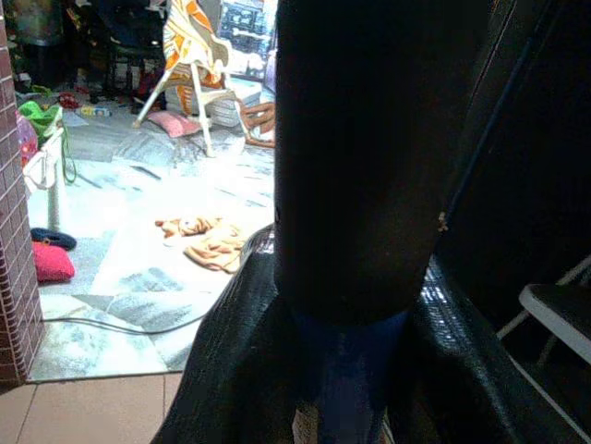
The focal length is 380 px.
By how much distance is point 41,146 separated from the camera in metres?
1.083

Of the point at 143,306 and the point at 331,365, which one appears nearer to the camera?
the point at 331,365

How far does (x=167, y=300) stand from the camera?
1.204 m

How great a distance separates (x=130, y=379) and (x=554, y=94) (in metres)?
1.216

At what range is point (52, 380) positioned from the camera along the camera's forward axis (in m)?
0.899

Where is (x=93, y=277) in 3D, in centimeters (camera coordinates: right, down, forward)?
(-65.4, 19.9, 121.0)

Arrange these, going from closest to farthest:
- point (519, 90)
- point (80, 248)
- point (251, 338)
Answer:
point (251, 338) → point (519, 90) → point (80, 248)

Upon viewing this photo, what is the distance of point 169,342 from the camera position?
1.064m

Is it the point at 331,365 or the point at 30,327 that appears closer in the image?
the point at 331,365

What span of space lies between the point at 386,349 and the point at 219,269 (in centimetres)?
136.6

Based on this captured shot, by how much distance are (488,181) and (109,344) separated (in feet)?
3.527

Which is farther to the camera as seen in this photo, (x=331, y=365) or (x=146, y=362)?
(x=146, y=362)

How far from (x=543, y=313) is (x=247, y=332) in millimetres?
1058

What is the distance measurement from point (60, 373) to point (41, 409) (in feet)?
0.298

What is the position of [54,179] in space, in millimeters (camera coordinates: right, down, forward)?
(-782, -117, 1215)

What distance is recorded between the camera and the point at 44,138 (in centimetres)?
110.2

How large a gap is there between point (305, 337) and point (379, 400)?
22mm

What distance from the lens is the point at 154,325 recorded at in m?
1.106

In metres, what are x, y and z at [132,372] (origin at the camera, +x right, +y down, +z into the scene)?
(-0.420, 0.399, 0.960)

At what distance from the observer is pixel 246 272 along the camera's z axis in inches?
2.62

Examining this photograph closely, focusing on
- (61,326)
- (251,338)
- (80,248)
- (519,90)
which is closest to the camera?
(251,338)

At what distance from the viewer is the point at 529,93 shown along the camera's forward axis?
0.849m

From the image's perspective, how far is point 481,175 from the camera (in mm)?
921
